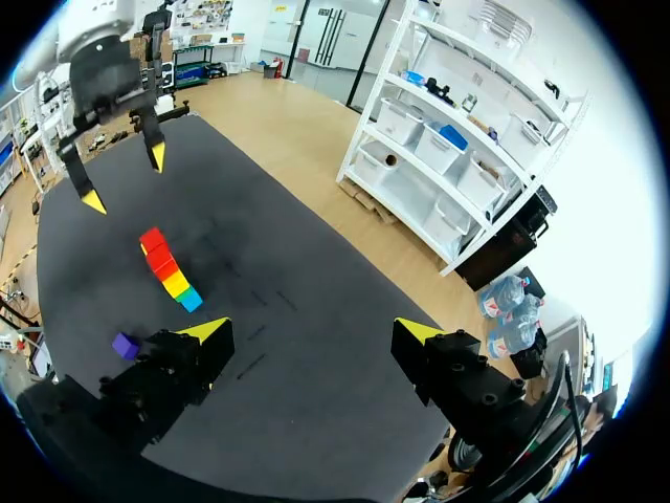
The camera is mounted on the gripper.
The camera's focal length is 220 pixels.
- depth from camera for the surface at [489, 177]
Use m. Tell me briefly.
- Looking through the camera, the surface at [489, 177] is about 0.935 meters away.
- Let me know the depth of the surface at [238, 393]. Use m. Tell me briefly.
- The distance between the lens and the surface at [238, 393] is 0.249 meters.
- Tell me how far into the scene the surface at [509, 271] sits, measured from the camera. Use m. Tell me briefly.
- Along the camera's viewing axis, the surface at [509, 271] is 1.168 meters out.
